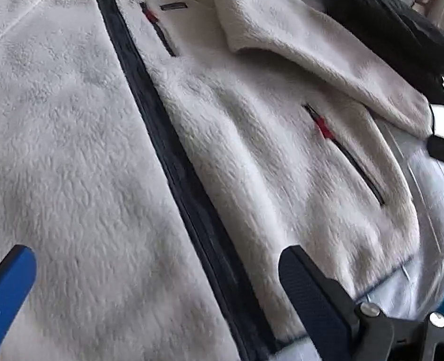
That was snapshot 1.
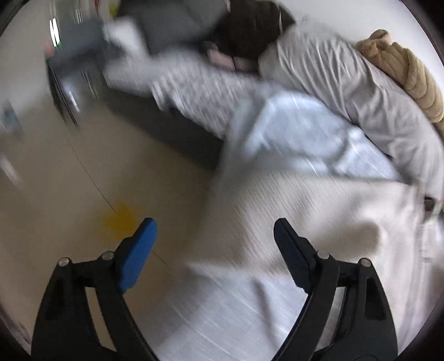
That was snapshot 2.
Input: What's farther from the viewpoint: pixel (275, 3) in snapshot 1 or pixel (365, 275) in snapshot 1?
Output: Pixel (275, 3) in snapshot 1
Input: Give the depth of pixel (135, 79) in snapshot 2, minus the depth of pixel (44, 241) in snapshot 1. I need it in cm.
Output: 35.1 centimeters
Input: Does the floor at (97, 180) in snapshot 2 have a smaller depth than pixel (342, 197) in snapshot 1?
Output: No
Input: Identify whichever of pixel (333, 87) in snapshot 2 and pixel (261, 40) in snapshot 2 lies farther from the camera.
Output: Pixel (261, 40) in snapshot 2
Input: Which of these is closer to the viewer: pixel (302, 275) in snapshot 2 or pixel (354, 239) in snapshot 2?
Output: Pixel (302, 275) in snapshot 2
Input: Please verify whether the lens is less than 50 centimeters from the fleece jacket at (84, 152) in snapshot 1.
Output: Yes
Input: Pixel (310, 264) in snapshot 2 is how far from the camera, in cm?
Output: About 6.3 centimeters
